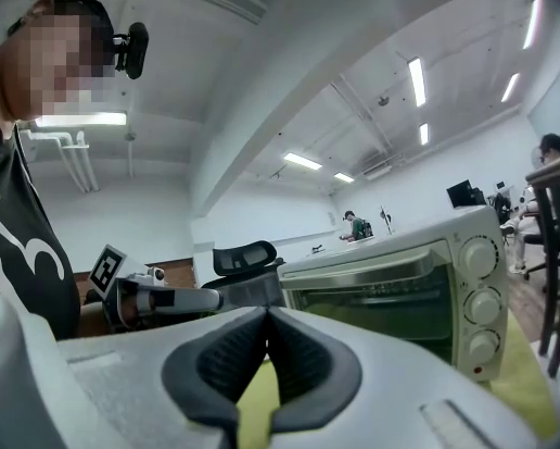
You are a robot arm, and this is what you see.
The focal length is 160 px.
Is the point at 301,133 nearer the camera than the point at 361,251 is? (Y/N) N
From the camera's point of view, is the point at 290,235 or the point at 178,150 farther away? the point at 290,235
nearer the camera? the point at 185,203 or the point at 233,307 the point at 233,307
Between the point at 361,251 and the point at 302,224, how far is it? 4.53 m
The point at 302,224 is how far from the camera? 4.75 m
